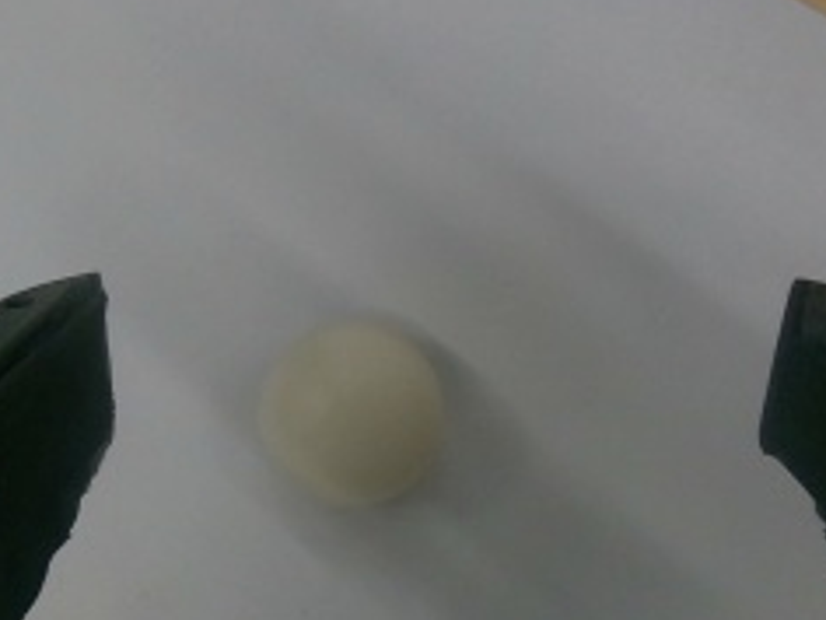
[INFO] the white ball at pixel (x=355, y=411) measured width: 0.037 m
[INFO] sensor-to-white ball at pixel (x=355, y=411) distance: 0.155 m
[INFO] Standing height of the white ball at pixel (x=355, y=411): 0.037 m
